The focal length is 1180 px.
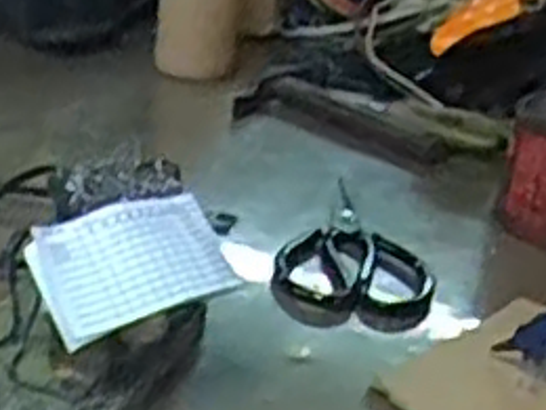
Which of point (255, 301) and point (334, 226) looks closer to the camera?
point (255, 301)

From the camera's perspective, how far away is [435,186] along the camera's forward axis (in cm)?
102.1

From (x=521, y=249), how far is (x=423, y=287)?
12.6 cm

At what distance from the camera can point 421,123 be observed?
103.2 cm

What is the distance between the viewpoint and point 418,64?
107.9 cm

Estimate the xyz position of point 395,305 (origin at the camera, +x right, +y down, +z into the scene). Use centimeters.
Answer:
(7.8, 6.5, 77.9)

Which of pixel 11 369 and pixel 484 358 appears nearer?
pixel 11 369

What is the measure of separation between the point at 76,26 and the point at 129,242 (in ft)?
1.909

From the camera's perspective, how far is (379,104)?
1061 mm

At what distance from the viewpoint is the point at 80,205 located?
607 mm

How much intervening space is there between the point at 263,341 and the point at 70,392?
14.1 centimetres

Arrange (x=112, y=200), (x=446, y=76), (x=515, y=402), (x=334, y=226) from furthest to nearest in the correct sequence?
(x=446, y=76), (x=334, y=226), (x=515, y=402), (x=112, y=200)

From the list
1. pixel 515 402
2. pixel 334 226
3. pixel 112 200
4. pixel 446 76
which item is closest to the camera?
pixel 112 200

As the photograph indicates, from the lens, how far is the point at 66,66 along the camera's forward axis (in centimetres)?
116.3

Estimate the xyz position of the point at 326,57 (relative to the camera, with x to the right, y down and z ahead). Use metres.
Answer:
(0.049, -0.138, 1.141)

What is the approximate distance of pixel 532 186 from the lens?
2.892 ft

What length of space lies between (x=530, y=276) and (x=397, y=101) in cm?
23.7

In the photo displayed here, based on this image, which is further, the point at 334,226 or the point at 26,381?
the point at 334,226

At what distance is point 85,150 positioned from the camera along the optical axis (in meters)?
1.000

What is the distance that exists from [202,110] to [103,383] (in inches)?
20.34

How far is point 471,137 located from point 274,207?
0.628 feet

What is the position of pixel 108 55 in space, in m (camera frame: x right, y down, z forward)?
(-0.159, -0.145, 1.143)

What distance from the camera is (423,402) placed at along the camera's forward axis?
687mm
